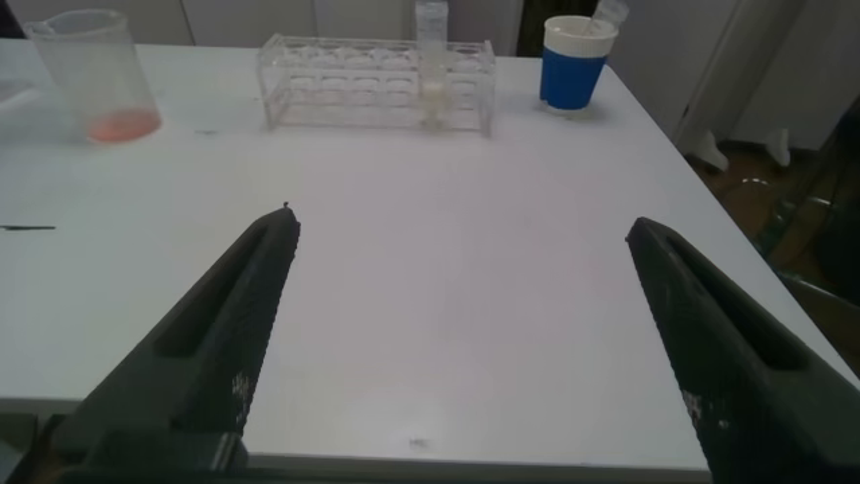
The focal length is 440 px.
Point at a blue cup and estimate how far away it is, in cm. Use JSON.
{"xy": [578, 38], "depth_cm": 44.3}
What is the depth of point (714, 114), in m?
1.58
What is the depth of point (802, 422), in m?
0.07
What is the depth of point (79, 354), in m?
0.26
